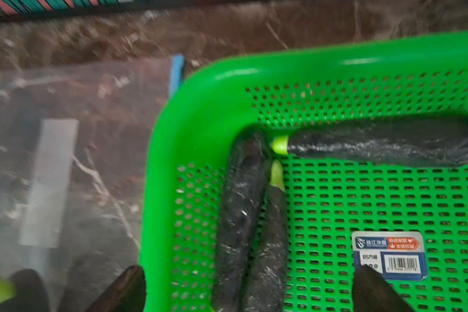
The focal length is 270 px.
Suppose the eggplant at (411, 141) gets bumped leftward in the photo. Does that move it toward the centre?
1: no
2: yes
2
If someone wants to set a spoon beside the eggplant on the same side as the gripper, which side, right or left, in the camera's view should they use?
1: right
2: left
2
